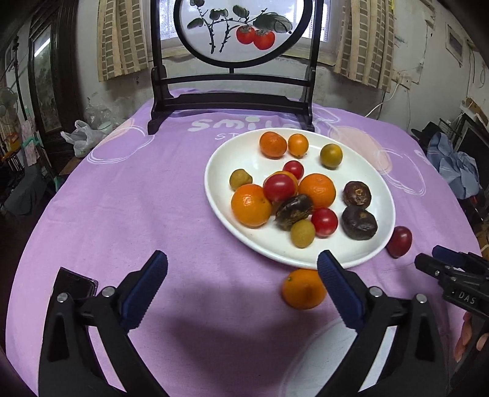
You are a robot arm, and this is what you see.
> will need to grip the small orange citrus located at (250,205), how wide is it
A rough figure will do.
4 cm
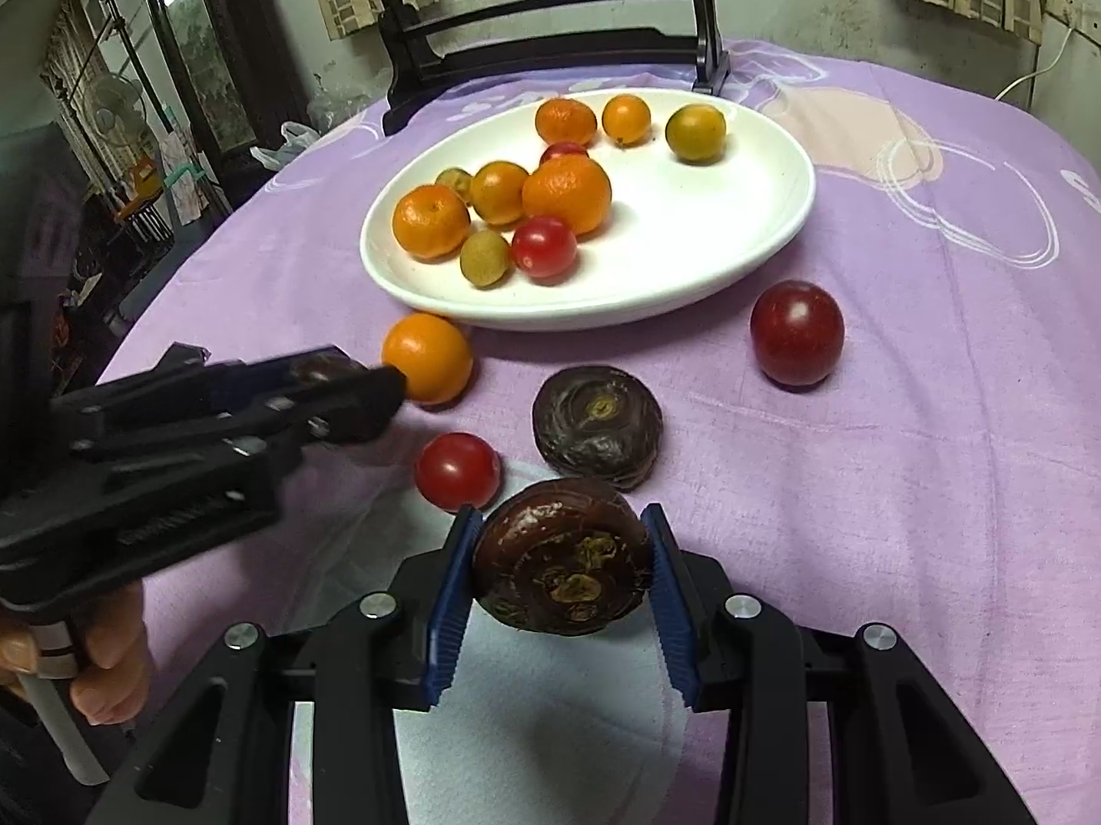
> will need to grip the dark red tomato located at (459,468), how wide is it
A rough figure will do.
3 cm
